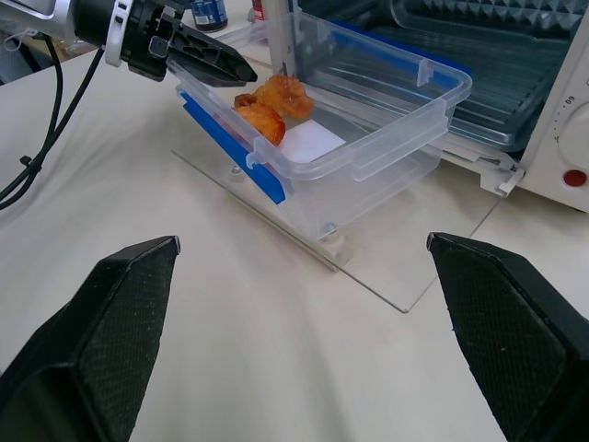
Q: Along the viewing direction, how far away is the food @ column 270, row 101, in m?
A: Close to 0.309m.
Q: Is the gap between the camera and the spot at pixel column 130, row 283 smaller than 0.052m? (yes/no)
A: No
